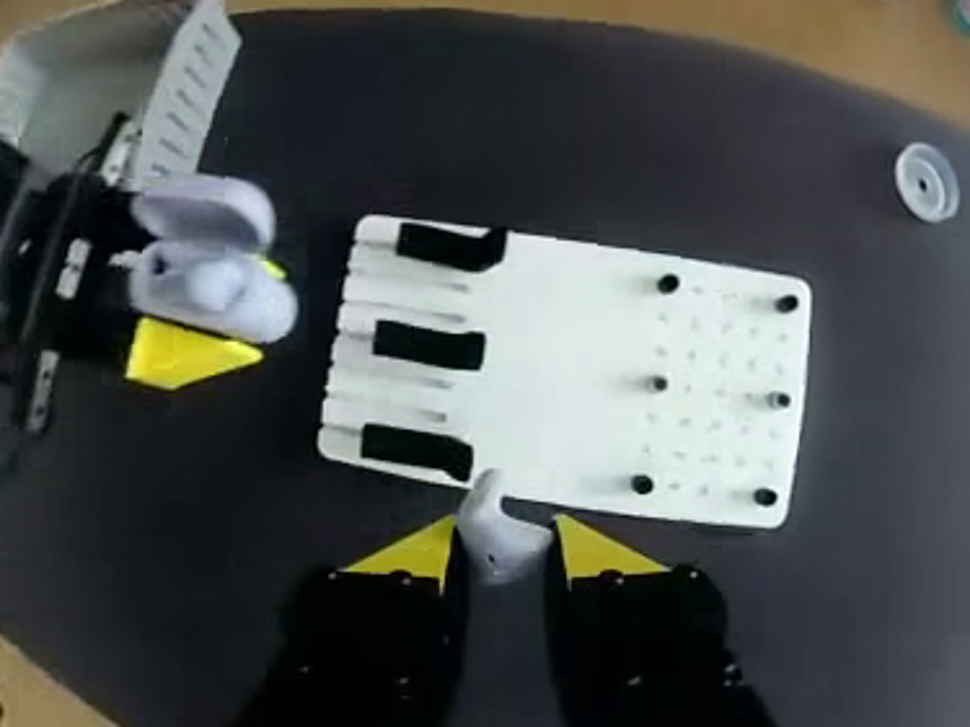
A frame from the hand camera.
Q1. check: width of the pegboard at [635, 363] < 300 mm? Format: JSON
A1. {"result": true}

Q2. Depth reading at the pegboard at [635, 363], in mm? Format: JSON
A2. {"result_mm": 322}

